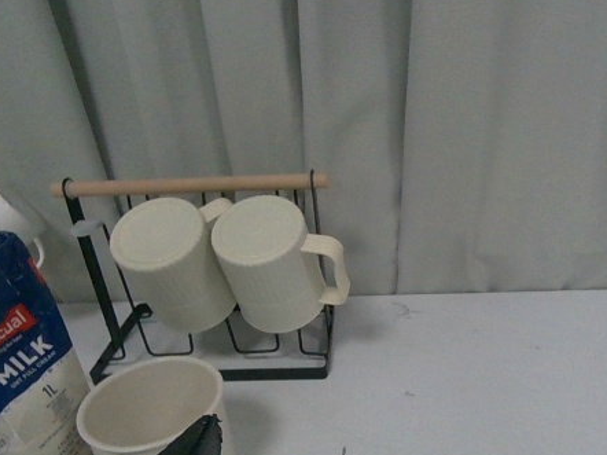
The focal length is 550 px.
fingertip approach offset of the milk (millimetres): 168
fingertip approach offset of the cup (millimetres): 238
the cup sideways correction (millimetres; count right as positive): -180
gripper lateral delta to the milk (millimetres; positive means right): -222
